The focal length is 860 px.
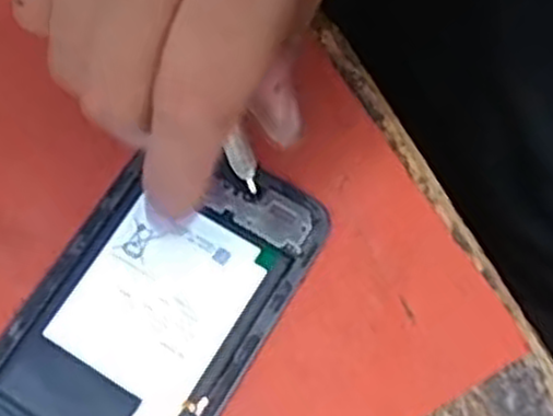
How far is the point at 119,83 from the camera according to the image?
21.1 centimetres

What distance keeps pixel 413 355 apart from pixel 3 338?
140 millimetres

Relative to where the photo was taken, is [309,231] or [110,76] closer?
[110,76]

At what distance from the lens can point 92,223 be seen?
308 mm

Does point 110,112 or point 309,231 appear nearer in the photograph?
point 110,112

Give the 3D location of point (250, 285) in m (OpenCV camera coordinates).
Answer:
(-0.009, 0.027, 0.302)

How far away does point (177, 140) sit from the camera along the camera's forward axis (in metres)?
0.21

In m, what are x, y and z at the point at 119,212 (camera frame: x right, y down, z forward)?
(-0.056, 0.002, 0.307)

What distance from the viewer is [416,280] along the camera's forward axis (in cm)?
30.9

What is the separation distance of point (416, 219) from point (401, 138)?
3.3 cm

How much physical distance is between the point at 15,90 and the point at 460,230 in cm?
17.8

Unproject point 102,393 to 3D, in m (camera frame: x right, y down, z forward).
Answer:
(-0.058, 0.061, 0.286)

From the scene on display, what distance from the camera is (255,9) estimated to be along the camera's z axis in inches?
7.64

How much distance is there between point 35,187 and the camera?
1.041ft

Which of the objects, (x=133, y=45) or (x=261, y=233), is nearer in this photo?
(x=133, y=45)

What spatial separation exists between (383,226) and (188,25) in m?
0.14

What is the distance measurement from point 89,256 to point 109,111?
100 millimetres

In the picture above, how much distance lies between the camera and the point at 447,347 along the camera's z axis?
0.30 m

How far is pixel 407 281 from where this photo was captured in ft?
1.01

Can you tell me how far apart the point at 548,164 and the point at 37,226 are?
19.9 centimetres

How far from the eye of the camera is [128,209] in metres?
0.31
